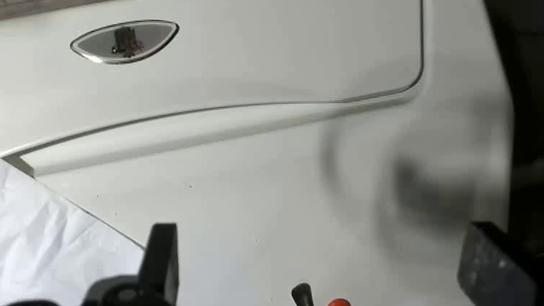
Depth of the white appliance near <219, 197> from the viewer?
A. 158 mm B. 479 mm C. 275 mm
B. 479 mm
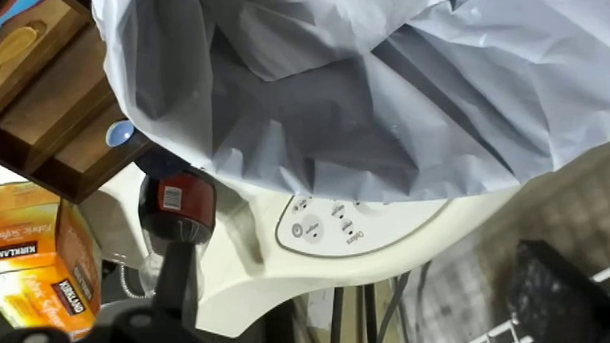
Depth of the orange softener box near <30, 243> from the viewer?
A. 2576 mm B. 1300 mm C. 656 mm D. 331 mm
C. 656 mm
